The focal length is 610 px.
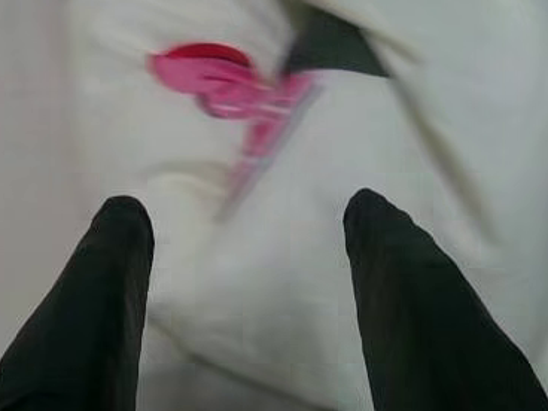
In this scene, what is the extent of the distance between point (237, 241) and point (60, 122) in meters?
0.18

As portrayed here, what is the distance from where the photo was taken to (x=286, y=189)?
26.3 centimetres

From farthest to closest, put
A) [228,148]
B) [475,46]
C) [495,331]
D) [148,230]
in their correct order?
[228,148]
[475,46]
[148,230]
[495,331]

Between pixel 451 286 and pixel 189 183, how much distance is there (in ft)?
0.79

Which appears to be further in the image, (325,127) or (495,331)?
(325,127)

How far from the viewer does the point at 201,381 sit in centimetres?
33.2

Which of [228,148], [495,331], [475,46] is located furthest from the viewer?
[228,148]

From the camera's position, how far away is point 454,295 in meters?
0.08

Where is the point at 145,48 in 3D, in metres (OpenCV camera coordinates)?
(-0.077, -0.094, 0.352)

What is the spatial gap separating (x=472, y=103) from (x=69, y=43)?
246mm

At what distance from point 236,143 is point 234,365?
11.1 cm

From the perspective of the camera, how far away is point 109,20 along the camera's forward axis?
1.192 feet

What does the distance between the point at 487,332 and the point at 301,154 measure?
7.58 inches

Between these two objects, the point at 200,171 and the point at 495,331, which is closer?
the point at 495,331

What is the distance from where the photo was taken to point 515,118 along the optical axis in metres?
0.25

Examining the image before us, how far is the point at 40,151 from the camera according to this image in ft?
1.23

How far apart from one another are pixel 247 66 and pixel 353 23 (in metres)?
0.09

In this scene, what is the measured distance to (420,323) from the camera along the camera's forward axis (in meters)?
0.08

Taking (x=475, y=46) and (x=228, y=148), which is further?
(x=228, y=148)

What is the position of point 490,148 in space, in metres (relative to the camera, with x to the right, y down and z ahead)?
(0.085, -0.023, 0.250)

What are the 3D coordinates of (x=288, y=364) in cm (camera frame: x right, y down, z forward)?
(0.5, 6.8, 27.4)

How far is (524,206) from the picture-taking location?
0.828ft

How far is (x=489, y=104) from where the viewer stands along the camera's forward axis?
0.25 m
